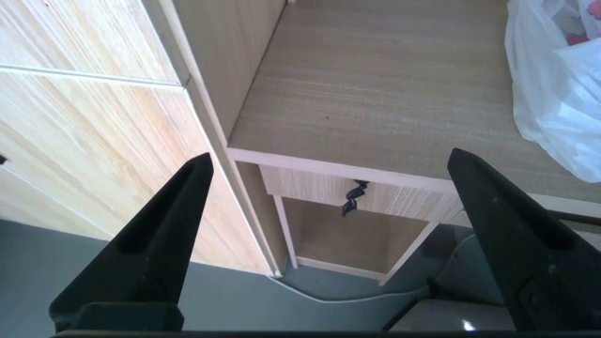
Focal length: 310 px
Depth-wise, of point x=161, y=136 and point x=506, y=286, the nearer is point x=506, y=286.
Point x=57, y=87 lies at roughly 29.6 centimeters from the camera.
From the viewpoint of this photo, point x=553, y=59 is 29.0 centimeters away.
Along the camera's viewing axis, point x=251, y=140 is 35.3 centimeters out.
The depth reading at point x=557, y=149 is 31.0 centimeters.
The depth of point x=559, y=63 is 28.4 centimeters.
